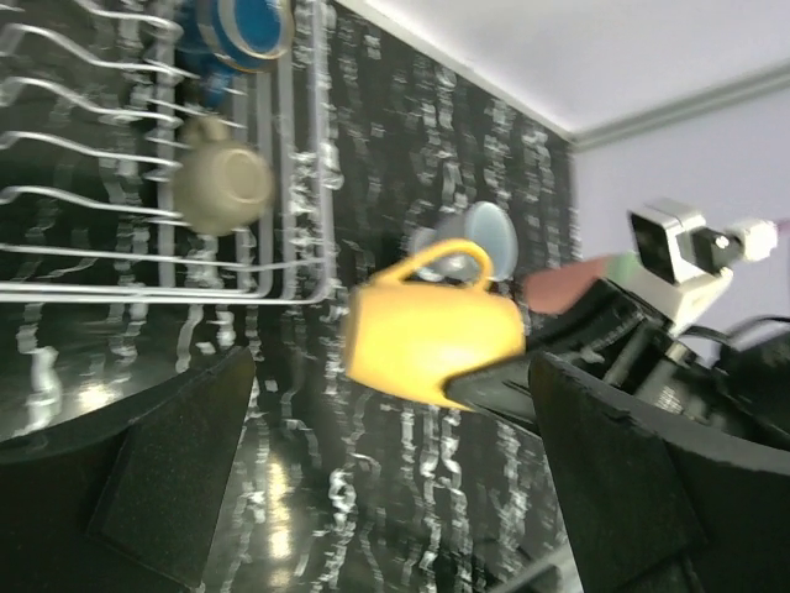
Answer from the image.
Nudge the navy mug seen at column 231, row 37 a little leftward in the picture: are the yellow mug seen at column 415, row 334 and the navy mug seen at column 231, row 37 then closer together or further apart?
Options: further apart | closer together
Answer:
further apart
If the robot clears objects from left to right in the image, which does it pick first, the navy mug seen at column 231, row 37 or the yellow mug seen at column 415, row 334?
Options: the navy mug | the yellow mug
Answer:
the navy mug
